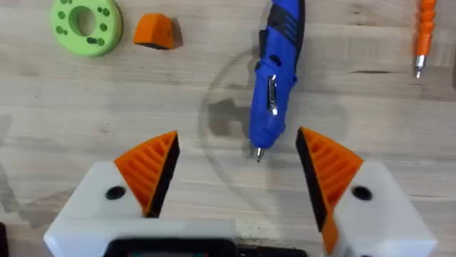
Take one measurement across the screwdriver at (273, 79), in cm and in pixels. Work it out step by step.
Physical span ≈ 5.3 cm
Edge pixels: (255, 78), (296, 82)
Span in the image = √((296 − 255)² + (82 − 78)²) = 41 px
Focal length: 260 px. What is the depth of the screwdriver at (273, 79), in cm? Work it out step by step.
Distance from the camera = focal length × physical span ÷ span in the image = 260 × 5.3 ÷ 41 = 33.6 cm
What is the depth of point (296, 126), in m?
0.37
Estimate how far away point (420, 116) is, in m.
0.36
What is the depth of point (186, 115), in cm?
37.8
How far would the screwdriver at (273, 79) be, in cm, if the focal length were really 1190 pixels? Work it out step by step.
Distance from the camera = focal length × physical span ÷ span in the image = 1190 × 5.3 ÷ 41 = 153.8 cm
